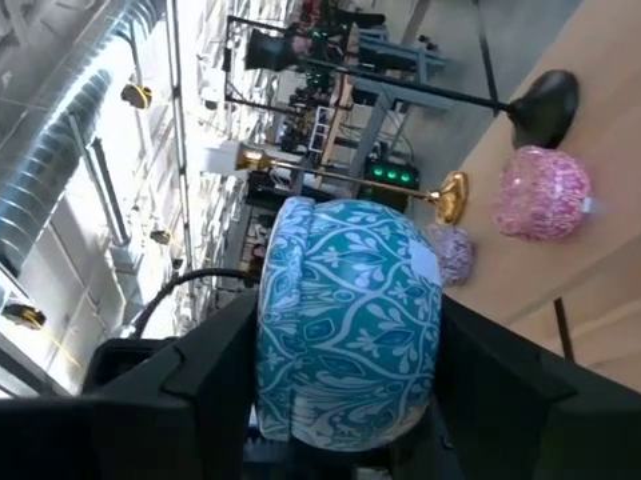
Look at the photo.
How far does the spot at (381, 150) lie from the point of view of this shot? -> 13 feet.
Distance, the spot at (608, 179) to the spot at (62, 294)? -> 14 feet.
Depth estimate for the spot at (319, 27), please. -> 13 feet.
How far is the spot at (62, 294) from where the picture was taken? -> 12 feet.
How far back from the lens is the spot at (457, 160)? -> 10 feet.
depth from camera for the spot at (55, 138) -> 9 feet.
